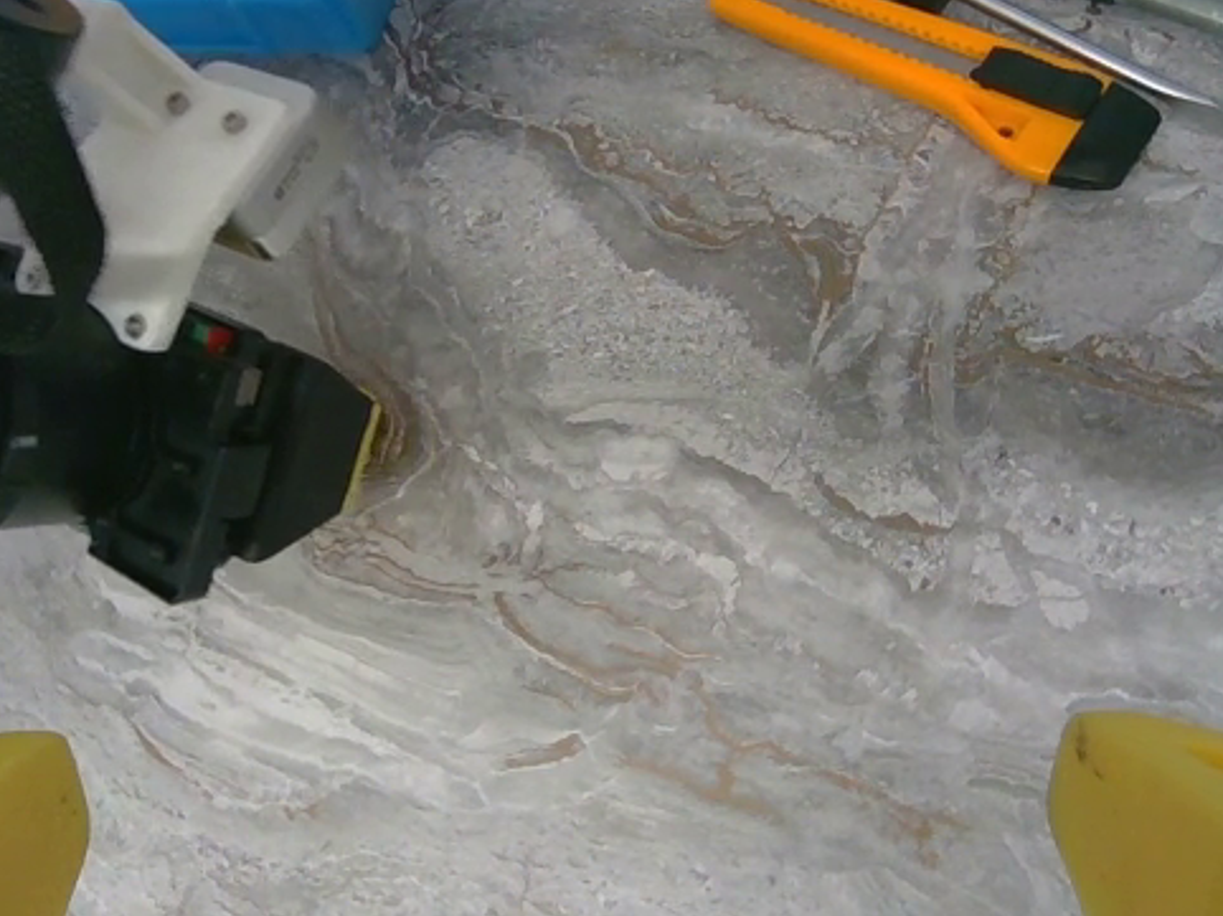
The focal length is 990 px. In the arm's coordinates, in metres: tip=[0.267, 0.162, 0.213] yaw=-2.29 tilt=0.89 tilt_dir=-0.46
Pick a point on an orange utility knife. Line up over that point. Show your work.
Orange utility knife: at (1051, 120)
Spot straight below the gripper: (797, 799)
Gap right in the image ≈ 0.098 m
Gap up in the image ≈ 0.186 m
Image right, in the arm's axes = (cos(yaw), sin(yaw)) = (cos(-2.29), sin(-2.29)) = (-0.659, -0.752)
Image up, in the arm's axes = (-sin(yaw), cos(yaw)) = (0.752, -0.659)
Move = gap right × image right + gap up × image up = 0.098 × (-0.659, -0.752) + 0.186 × (0.752, -0.659) = (0.075, -0.196) m
Goal = tip + move = (0.267, 0.162) + (0.075, -0.196) = (0.342, -0.034) m
Distance to move = √(0.075² + (-0.196)²) = 0.210 m
Lined up before the move (within 0.02 m)? 0.210 ≥ 0.02, so no
